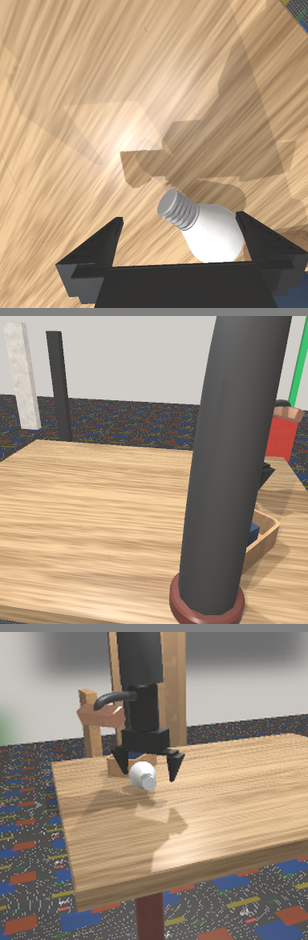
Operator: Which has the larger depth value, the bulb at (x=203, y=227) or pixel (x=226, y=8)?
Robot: bulb at (x=203, y=227)
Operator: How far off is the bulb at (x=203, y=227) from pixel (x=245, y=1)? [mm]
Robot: 161
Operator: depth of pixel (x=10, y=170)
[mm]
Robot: 182
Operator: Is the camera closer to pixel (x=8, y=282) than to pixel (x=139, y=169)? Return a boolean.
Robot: False
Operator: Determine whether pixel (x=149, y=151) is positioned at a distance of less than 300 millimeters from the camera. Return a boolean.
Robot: True
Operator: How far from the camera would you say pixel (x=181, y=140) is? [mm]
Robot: 156
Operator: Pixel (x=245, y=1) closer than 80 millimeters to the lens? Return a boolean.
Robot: False
